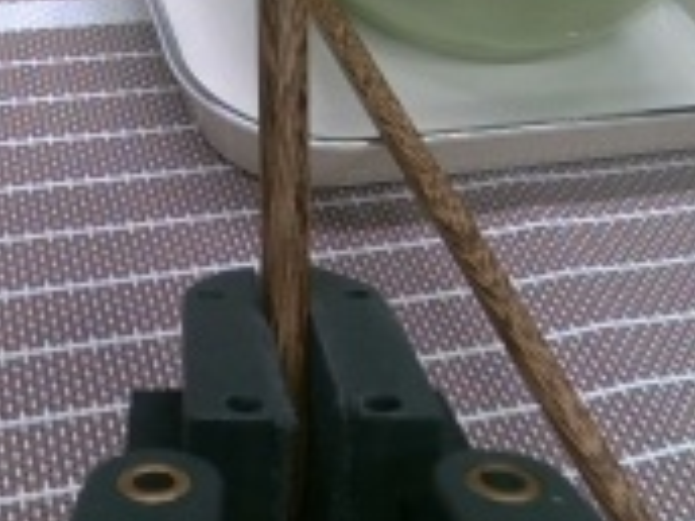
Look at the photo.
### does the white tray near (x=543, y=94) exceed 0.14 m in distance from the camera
yes

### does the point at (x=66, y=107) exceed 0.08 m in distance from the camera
yes

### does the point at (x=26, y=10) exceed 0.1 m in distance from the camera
yes

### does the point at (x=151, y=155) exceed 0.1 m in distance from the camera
yes

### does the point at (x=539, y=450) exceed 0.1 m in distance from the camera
yes

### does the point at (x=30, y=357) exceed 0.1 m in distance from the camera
yes

